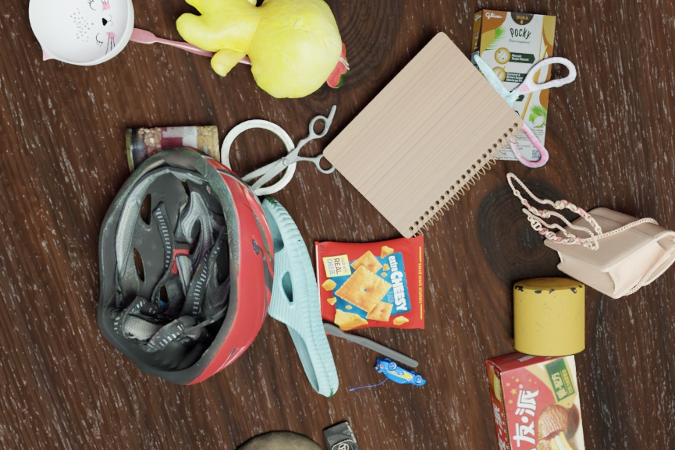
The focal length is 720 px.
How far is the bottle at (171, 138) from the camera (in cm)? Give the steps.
Opposite edges: (126, 150), (219, 140)
Actual span across the line of sight: about 11.2 cm
Span in pixels = sqrt((219 - 126)^2 + (150 - 140)^2) = 94 px
Distance = focal length * actual span / span in pixels = 720 * 11.2 / 94 = 85.8 cm
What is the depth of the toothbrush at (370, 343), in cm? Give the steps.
Opposite edges: (323, 326), (418, 364)
Actual span across the line of sight: about 14.0 cm
Span in pixels = sqrt((418 - 323)^2 + (364 - 326)^2) = 102 px
Distance = focal length * actual span / span in pixels = 720 * 14.0 / 102 = 98.8 cm
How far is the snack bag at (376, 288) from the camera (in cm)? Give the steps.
Opposite edges: (316, 279), (424, 279)
Actual span across the line of sight: about 14.5 cm
Span in pixels = 424 - 316 = 108 px
Distance = focal length * actual span / span in pixels = 720 * 14.5 / 108 = 96.7 cm
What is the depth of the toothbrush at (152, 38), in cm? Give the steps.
Opposite edges: (131, 34), (248, 58)
Actual span across the line of sight: about 14.4 cm
Span in pixels = sqrt((248 - 131)^2 + (58 - 34)^2) = 119 px
Distance = focal length * actual span / span in pixels = 720 * 14.4 / 119 = 87.1 cm
